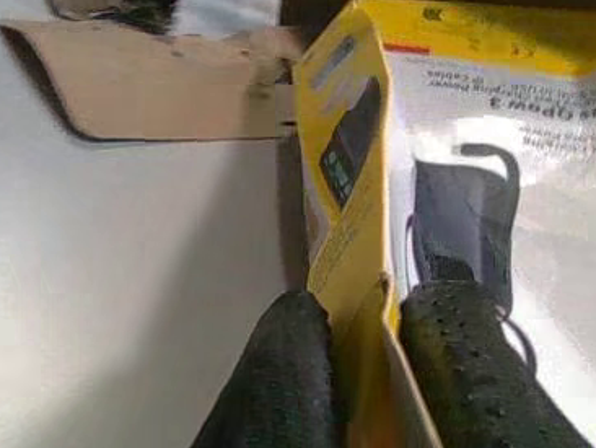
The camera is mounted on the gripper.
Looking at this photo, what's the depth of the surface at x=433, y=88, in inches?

6.5 in.

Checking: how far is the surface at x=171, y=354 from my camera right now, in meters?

0.146 m.

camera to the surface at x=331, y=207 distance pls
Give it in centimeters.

14.4 cm.

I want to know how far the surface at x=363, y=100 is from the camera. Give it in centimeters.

15.7 cm.

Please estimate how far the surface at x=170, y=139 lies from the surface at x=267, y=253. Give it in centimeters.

5.2 cm.

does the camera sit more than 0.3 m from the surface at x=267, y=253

No.

